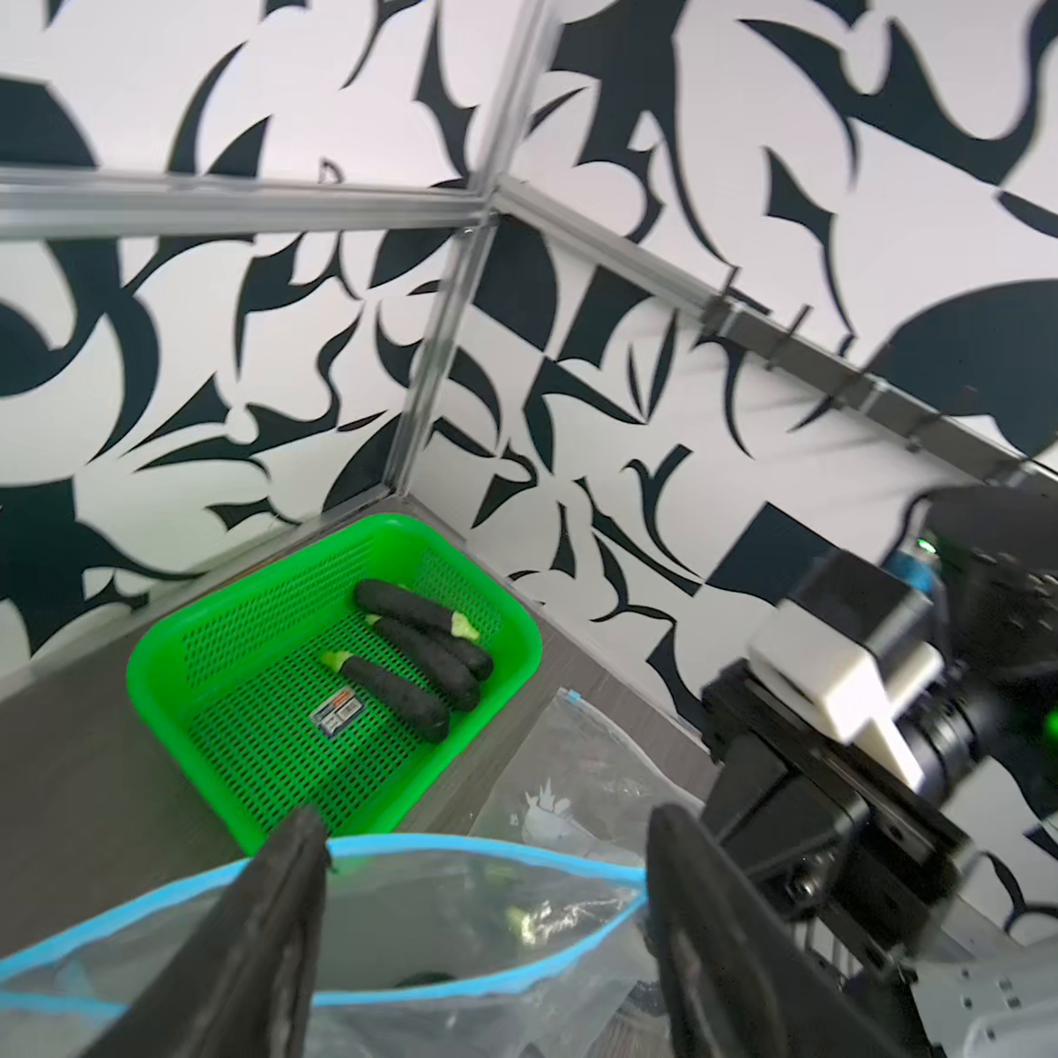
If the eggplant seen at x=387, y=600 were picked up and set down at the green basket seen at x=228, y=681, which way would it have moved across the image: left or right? left
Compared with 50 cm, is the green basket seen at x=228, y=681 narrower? yes
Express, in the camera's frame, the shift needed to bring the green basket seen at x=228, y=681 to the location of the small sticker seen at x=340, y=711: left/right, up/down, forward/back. 10.5 cm right, then 3.7 cm down, then 2.8 cm forward
